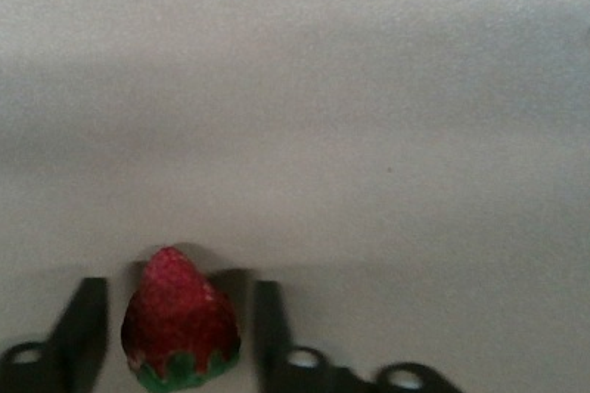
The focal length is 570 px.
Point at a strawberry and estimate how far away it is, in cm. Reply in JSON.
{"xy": [179, 322], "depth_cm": 14.2}
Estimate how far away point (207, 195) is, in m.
0.161
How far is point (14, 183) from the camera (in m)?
0.163
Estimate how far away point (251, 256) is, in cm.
16.3
